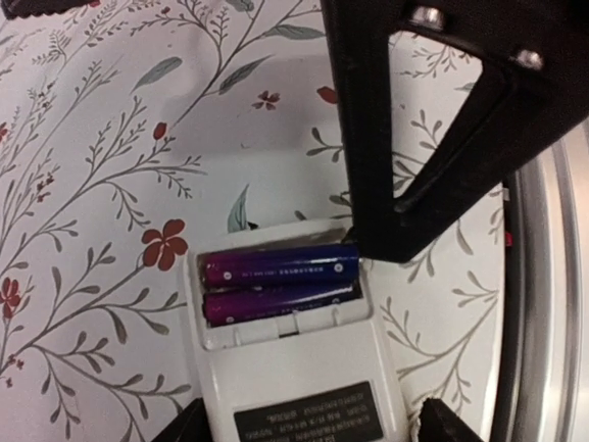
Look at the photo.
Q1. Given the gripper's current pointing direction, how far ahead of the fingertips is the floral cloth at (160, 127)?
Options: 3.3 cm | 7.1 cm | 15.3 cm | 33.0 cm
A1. 7.1 cm

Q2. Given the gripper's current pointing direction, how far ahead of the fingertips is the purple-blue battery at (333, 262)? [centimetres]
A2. 1.9 cm

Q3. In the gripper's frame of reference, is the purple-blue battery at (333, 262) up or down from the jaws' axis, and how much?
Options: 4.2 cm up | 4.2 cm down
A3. 4.2 cm up

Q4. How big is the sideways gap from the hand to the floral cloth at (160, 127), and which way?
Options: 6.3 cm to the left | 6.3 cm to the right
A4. 6.3 cm to the left

